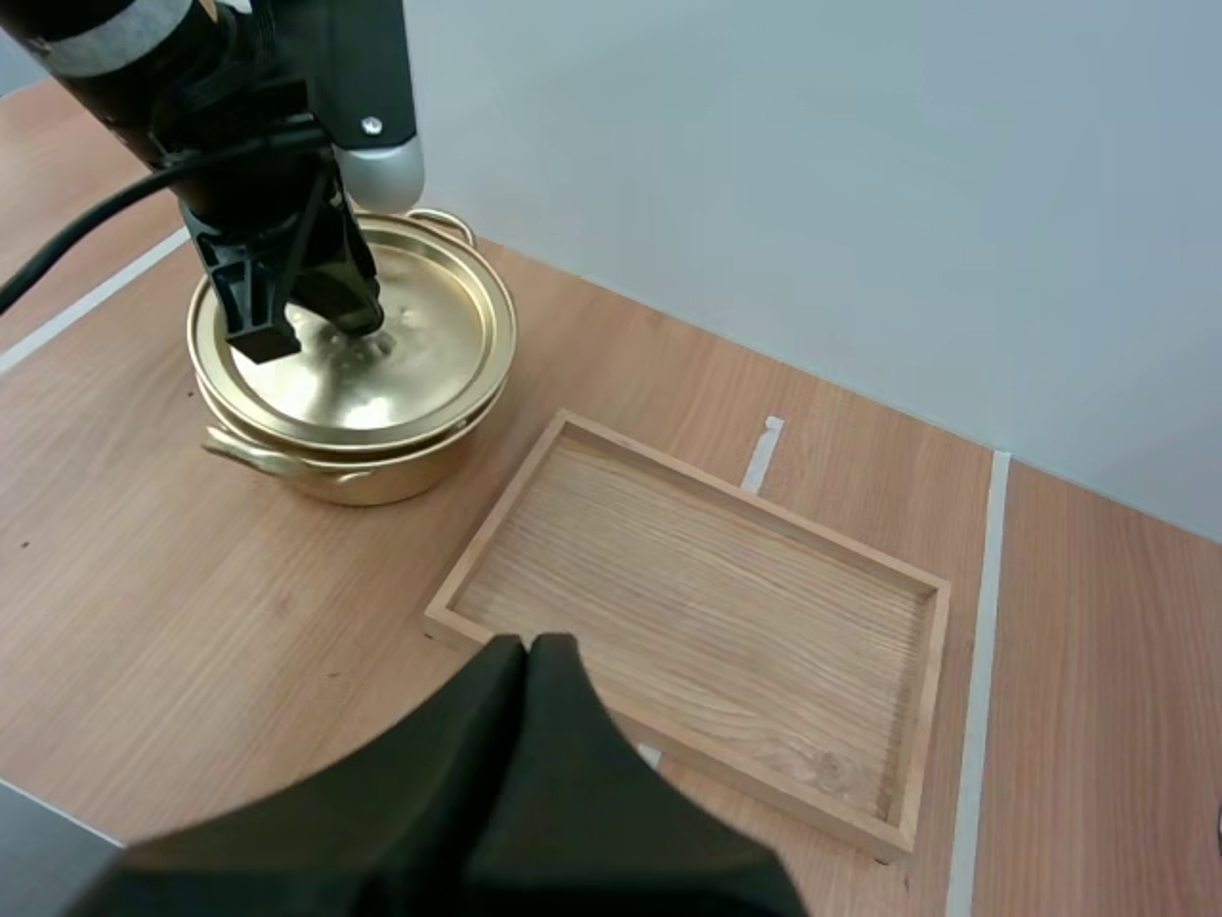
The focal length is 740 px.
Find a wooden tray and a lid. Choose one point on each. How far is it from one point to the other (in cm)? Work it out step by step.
Wooden tray: pixel (757, 644), depth ~ 41.0 cm
Lid: pixel (388, 390), depth ~ 38.9 cm
Offset across the image ~ 24.1 cm
Depth offset = 41.0 - 38.9 = 2.1 cm
Total distance = sqrt(offset across the image**2 + depth offset**2) = sqrt(24.1**2 + 2.1**2) = 24.2 cm
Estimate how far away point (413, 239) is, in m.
0.441
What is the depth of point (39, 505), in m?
0.395
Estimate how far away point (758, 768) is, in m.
0.355
